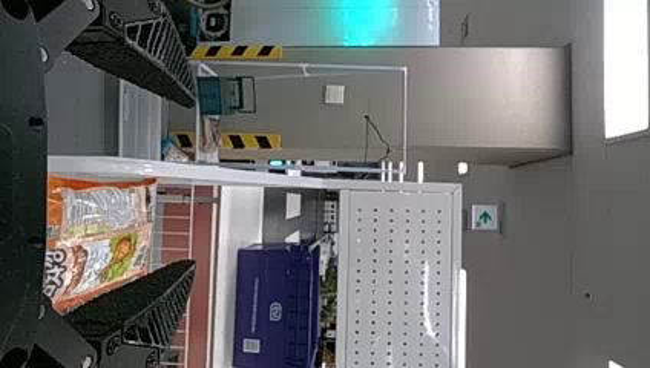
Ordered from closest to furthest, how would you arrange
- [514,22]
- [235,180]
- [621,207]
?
[235,180] < [621,207] < [514,22]

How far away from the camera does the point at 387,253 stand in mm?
503

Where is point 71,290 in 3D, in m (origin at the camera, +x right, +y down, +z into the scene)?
(-0.259, 0.110, 0.335)

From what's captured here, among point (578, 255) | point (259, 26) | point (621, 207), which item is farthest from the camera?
point (259, 26)

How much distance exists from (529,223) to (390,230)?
2.51 metres

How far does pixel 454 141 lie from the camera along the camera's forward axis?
2145 mm

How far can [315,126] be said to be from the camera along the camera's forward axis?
2.25 m

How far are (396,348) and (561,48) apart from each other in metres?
2.43

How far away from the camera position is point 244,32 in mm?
2411

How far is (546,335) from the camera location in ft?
7.43

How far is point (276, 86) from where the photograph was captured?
228.8 centimetres

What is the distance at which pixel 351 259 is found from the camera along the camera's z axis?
50.4cm

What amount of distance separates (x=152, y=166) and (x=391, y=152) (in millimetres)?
2064

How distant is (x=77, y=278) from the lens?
33.7 cm

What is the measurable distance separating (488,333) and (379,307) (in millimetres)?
3212

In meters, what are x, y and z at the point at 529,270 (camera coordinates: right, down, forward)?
(1.554, 0.669, 2.503)

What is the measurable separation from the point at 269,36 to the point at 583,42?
204.4 cm

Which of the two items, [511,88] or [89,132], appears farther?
[511,88]

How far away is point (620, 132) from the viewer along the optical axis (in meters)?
1.74

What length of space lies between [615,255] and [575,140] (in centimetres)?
72.8

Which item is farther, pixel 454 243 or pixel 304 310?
pixel 304 310

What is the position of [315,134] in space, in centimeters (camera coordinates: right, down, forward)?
(-6.9, -32.8, 225.1)

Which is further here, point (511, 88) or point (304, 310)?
point (511, 88)
